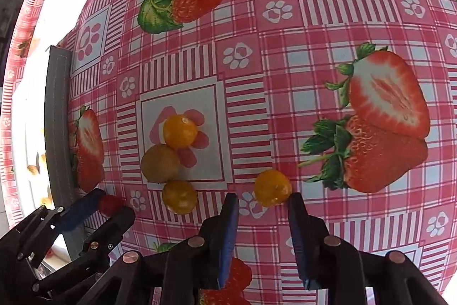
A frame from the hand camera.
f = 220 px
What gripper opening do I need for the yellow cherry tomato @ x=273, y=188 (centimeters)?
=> 2.0
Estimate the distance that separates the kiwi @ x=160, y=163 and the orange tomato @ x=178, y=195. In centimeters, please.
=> 2.3
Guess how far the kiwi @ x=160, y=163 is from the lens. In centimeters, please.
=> 12.4
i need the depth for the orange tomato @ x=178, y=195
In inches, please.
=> 5.0
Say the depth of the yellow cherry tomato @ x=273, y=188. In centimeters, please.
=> 11.6
